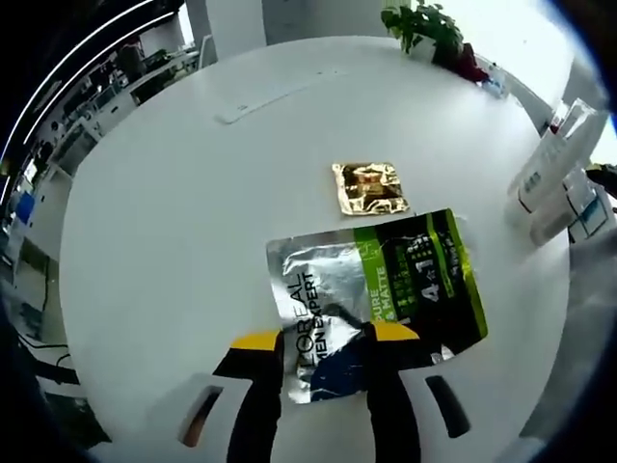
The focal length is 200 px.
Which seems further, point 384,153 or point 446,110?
point 446,110

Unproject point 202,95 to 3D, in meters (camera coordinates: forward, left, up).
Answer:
(0.338, 0.250, 0.310)

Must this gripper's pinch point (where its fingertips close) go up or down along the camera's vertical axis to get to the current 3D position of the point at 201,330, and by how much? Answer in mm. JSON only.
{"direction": "down", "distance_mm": 24}

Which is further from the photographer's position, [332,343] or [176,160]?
[176,160]

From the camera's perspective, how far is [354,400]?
0.100m

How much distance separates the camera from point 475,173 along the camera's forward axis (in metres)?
0.195

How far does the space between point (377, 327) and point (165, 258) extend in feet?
0.597

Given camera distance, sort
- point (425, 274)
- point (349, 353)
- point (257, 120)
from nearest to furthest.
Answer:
point (349, 353) < point (425, 274) < point (257, 120)

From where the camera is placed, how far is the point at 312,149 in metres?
0.210

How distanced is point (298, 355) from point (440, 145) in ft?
0.935

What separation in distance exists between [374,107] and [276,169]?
193mm

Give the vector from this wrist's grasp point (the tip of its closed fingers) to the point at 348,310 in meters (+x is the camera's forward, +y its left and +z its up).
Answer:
(0.000, -0.026, 0.000)

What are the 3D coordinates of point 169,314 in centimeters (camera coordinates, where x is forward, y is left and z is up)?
(12.8, 11.9, -6.9)

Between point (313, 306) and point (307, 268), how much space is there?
2.7 cm

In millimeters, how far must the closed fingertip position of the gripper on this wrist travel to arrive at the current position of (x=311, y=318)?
6

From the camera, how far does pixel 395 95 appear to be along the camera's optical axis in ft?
0.950

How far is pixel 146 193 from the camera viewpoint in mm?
196

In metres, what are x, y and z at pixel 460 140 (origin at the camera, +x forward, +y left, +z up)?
(0.230, -0.226, 0.140)

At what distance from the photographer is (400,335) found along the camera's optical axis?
81mm

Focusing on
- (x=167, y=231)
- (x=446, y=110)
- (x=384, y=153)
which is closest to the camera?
(x=167, y=231)

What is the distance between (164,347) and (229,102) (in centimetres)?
37.1

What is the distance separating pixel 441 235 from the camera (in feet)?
0.484

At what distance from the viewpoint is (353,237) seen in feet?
0.494

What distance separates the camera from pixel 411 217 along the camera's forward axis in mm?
156

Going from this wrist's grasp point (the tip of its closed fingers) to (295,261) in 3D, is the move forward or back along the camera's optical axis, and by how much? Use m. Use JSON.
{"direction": "forward", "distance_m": 0.020}

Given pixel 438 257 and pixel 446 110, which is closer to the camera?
pixel 438 257
